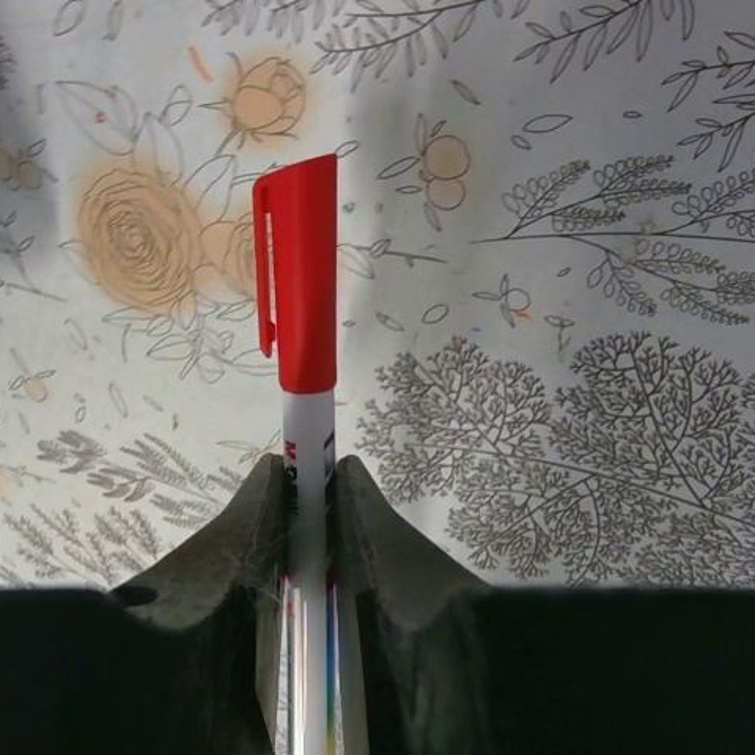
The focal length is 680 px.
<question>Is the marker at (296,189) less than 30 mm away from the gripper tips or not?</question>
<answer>No.</answer>
